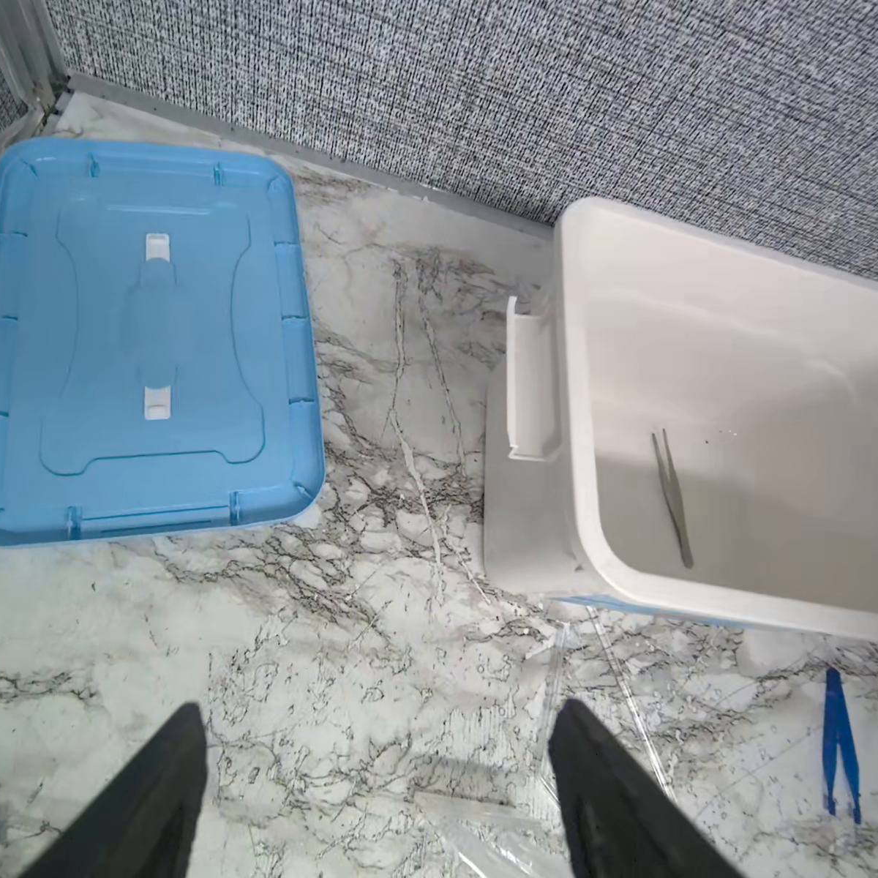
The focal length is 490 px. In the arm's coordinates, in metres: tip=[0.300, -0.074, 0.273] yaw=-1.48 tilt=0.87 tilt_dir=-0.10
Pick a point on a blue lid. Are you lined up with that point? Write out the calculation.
Blue lid: at (140, 342)
Going straight down, the gripper lands at: (283, 685)
Offset right in the picture ≈ -0.128 m
Offset up in the picture ≈ 0.236 m
Picture right, in the arm's axes = (cos(yaw), sin(yaw)) = (cos(-1.48), sin(-1.48)) = (0.091, -0.996)
Picture up, in the arm's axes = (-sin(yaw), cos(yaw)) = (0.996, 0.091)
Move = offset right × picture right + offset up × picture up = -0.128 × (0.091, -0.996) + 0.236 × (0.996, 0.091) = (0.223, 0.149) m
Goal = tip + move = (0.300, -0.074) + (0.223, 0.149) = (0.523, 0.075) m
Distance to move = √(0.223² + 0.149²) = 0.268 m
Lined up (within 0.02 m)? 0.268 ≥ 0.02, so no
